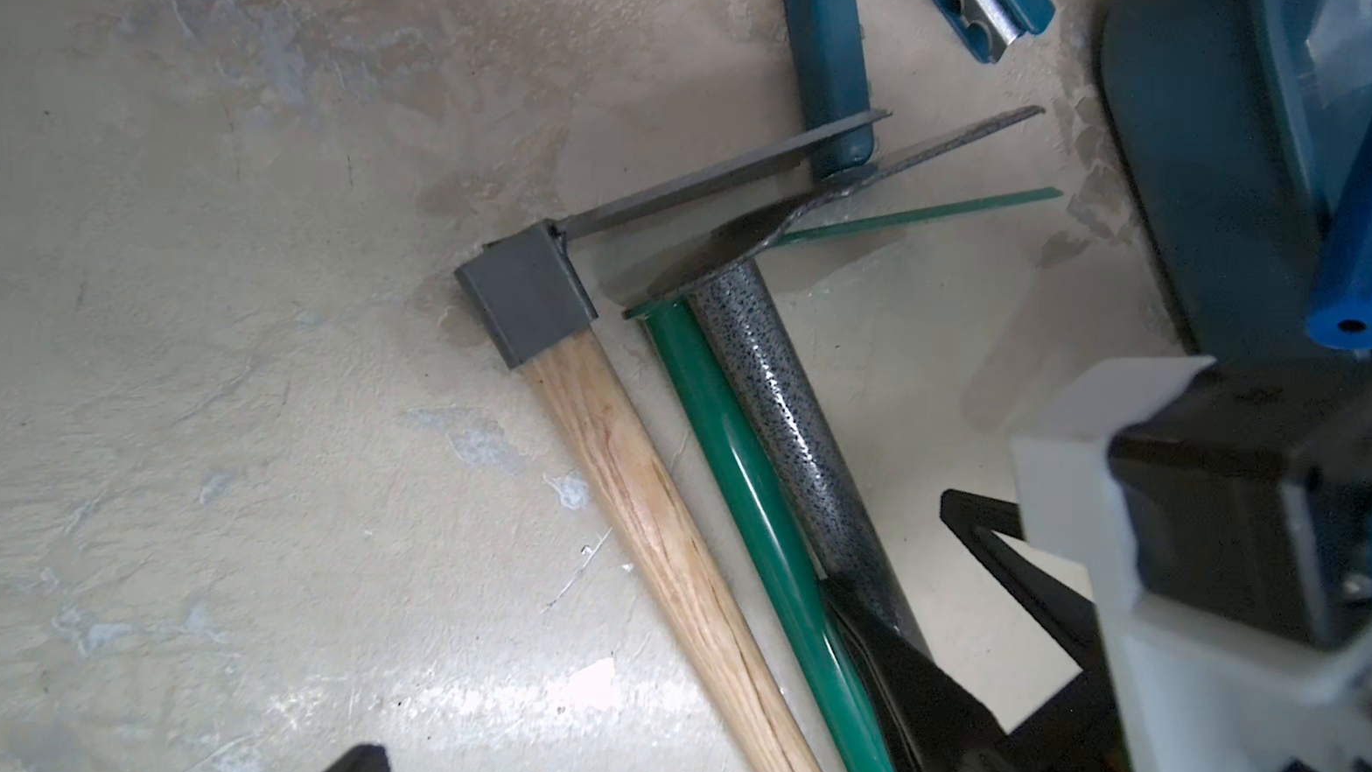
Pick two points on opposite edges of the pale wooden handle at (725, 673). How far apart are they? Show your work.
True span ≈ 2.3 cm
Edges: (703, 687), (761, 654)
Apparent span = √((761 - 703)² + (687 - 654)²) = 67 px
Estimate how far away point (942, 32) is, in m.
0.242
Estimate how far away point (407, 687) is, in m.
0.190
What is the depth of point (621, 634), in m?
0.214
